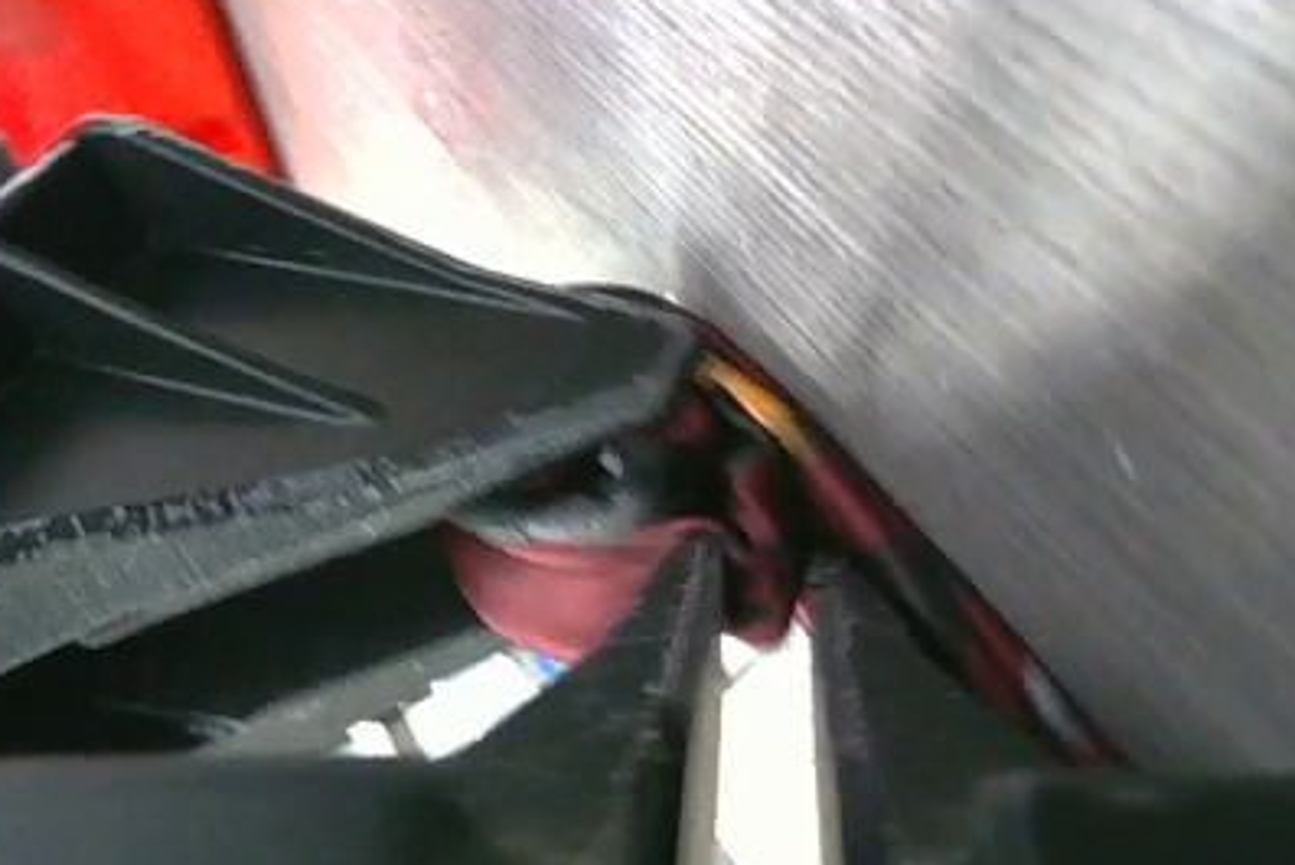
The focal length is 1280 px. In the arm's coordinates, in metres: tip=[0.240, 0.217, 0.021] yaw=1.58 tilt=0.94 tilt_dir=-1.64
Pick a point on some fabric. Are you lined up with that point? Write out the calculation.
Fabric: pixel (552, 559)
Going straight down, the gripper lands at: (848, 535)
Error right in the image ≈ -0.017 m
Error up in the image ≈ 0.000 m
Image right, in the arm's axes = (cos(yaw), sin(yaw)) = (cos(1.58), sin(1.58)) = (-0.009, 1.000)
Image up, in the arm's axes = (-sin(yaw), cos(yaw)) = (-1.000, -0.009)
Move = error right × image right + error up × image up = -0.017 × (-0.009, 1.000) + 0.000 × (-1.000, -0.009) = (0.000, -0.017) m
Target = tip + move = (0.240, 0.217) + (0.000, -0.017) = (0.240, 0.200) m
Distance to move = √(0.000² + (-0.017)²) = 0.017 m
Lined up (within 0.02 m)? 0.017 < 0.02, so yes
